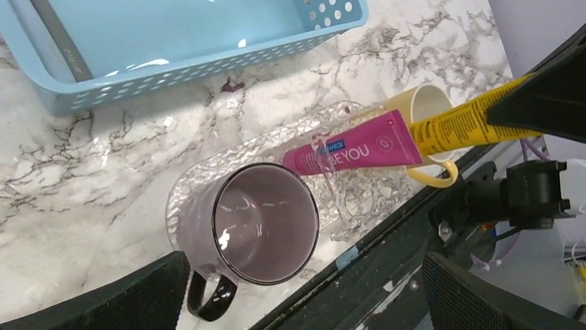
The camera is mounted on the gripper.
Q1. If you scanned the image starting at its right edge, which would you reach last, the purple mug near (249, 227) or the pale yellow mug near (424, 102)?
A1. the purple mug

Q2. If a gradient fades the image to black at its bottom edge, which of the pink toothpaste or the purple mug near (249, 227) would be dimmed more?
A2. the purple mug

Q3. If this photo were printed on thin paper and viewed from the printed side, on which side would the pale yellow mug near (424, 102) be: right or left?
A3. right

Q4. Held up as a printed transparency and seen from its reverse side, which side of the purple mug near (249, 227) would the pink toothpaste be on, left or right?
A4. left

Q5. From the camera's view, which way, left or right, would the gripper need to slide to meet the pink toothpaste?
A5. right

Q6. Suppose the image were accidentally flipped top-to-bottom. On which side of centre would the yellow tube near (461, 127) then be, right or left?
A6. right

